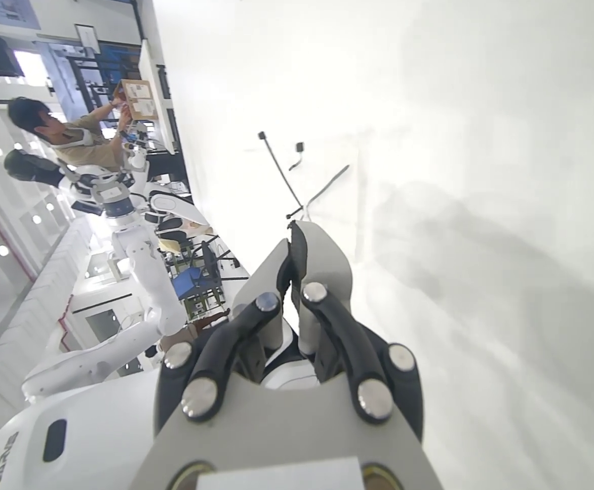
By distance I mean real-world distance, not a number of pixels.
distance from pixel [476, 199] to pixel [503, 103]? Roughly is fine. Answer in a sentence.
The straight-line distance between pixel [476, 199] and pixel [503, 103] is 4 centimeters.

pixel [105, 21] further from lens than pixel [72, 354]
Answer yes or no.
Yes

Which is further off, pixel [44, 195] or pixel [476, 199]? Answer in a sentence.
Comparing how far pixel [44, 195] and pixel [476, 199] are from the camera, the farther is pixel [44, 195].

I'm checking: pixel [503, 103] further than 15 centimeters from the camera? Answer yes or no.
No

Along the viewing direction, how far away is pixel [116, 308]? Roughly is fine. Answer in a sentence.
Looking through the camera, pixel [116, 308] is about 494 centimeters away.

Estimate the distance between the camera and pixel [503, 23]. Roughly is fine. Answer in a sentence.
Relative to the camera, pixel [503, 23] sits at a depth of 8 centimeters.

